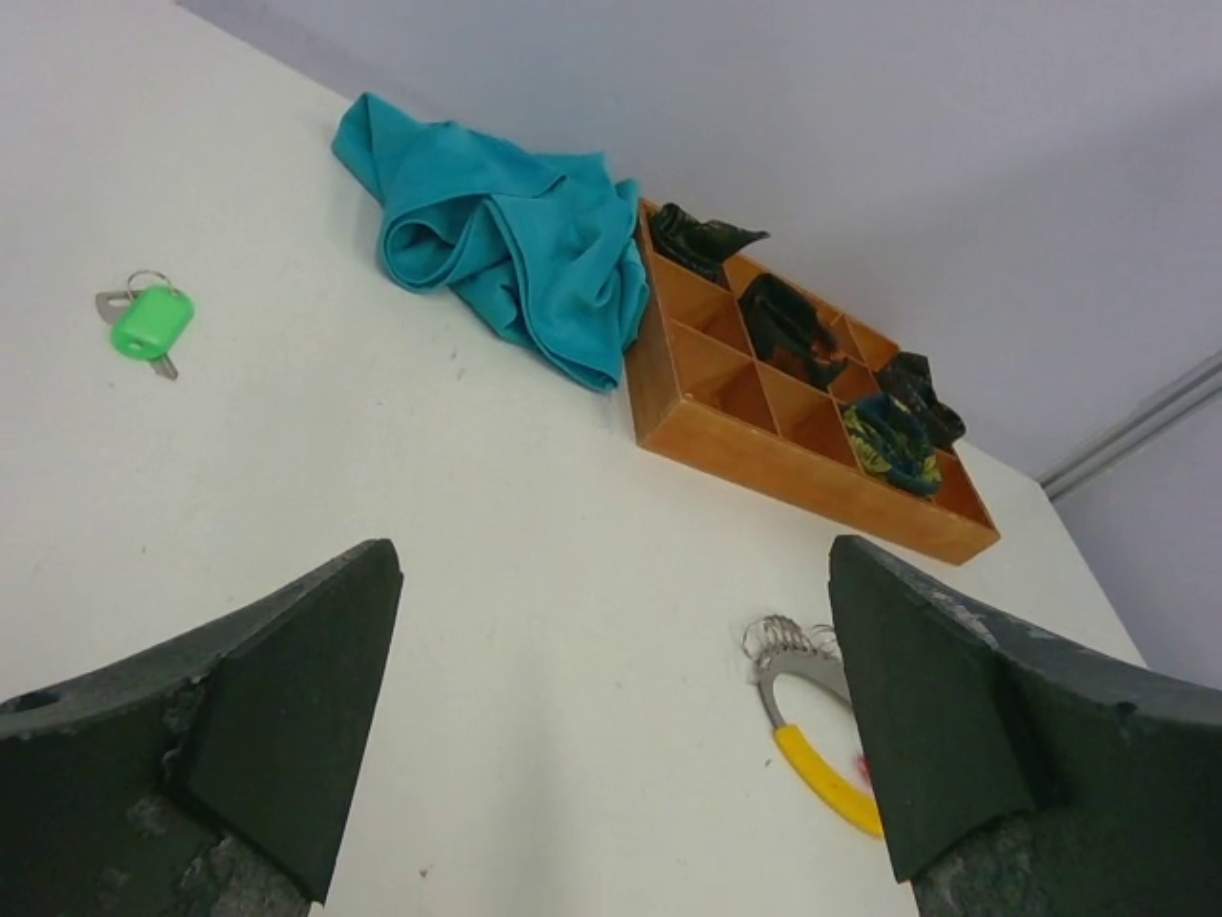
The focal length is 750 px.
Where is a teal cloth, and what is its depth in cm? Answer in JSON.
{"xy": [510, 228], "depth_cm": 45.5}
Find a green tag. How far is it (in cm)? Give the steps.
Position in the image: (159, 314)
Edge pixels: (131, 306), (174, 340)
Size in pixels = sqrt((174 - 131)**2 + (340 - 306)**2) = 55 px
Actual size ~ 2.4 cm
Distance = focal length * actual size / size in pixels = 750 * 2.4 / 55 = 32.7 cm
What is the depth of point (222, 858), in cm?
8.2
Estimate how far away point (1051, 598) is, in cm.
73.0
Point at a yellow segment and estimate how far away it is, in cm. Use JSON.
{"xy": [860, 810], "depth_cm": 39.6}
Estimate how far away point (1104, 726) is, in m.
0.065
